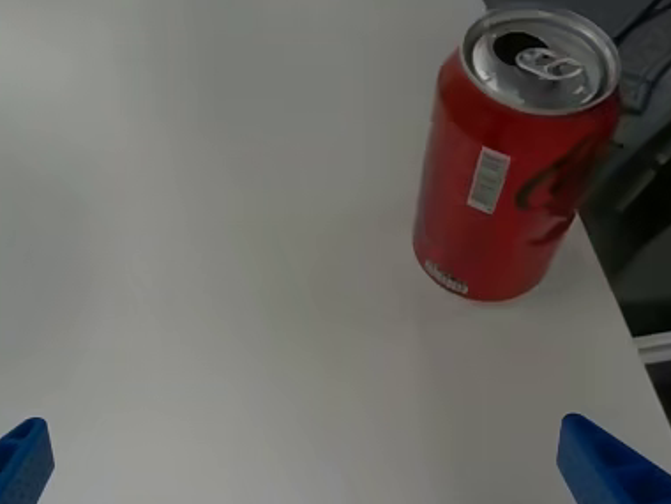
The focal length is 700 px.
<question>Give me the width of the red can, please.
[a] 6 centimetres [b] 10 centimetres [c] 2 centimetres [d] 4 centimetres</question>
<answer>a</answer>
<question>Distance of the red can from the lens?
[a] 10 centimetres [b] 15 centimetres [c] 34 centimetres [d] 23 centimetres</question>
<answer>d</answer>
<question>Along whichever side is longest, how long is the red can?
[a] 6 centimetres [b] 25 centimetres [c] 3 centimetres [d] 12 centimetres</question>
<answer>d</answer>
